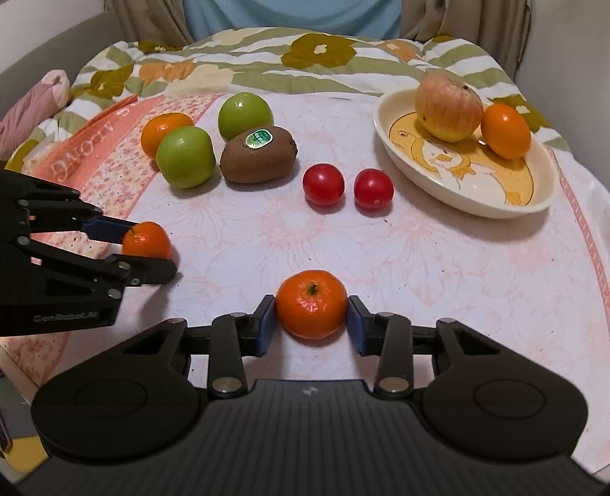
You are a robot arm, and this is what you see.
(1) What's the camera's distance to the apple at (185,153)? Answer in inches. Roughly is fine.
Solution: About 8 inches.
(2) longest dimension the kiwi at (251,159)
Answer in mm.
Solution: I make the kiwi at (251,159) about 65 millimeters.
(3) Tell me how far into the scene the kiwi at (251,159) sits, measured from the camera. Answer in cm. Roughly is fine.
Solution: Roughly 21 centimeters from the viewpoint.
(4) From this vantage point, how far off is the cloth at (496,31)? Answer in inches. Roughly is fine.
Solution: Depth: 33 inches.
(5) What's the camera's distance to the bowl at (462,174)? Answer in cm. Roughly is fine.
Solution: 23 centimeters or so.
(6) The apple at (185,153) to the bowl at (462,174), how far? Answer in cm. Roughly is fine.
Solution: 24 centimeters
